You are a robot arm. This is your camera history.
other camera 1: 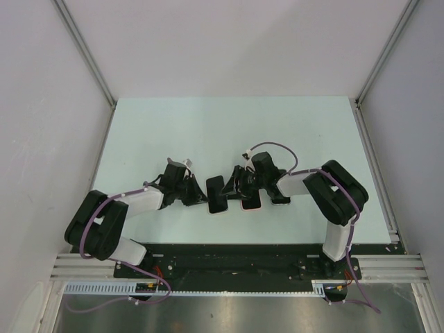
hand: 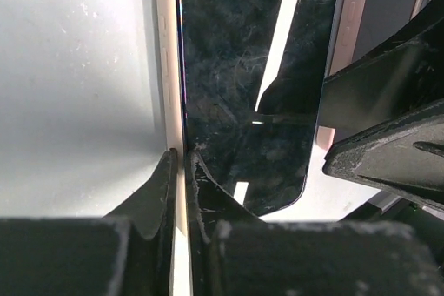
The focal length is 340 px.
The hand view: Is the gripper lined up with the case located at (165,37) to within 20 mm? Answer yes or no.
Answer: no
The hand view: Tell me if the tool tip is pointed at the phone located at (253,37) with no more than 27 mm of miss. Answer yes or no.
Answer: no
